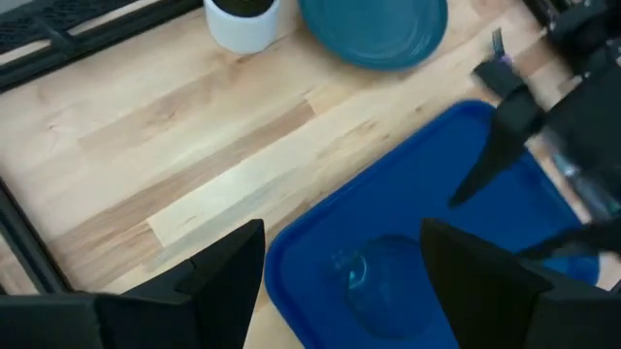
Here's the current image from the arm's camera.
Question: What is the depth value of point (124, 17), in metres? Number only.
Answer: 0.418

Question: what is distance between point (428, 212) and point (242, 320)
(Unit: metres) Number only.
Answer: 0.433

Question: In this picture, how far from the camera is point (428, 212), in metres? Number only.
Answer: 0.471

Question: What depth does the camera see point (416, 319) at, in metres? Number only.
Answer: 0.437

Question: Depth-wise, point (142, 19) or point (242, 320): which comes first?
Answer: point (242, 320)

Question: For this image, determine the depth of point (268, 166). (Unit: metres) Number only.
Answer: 0.437

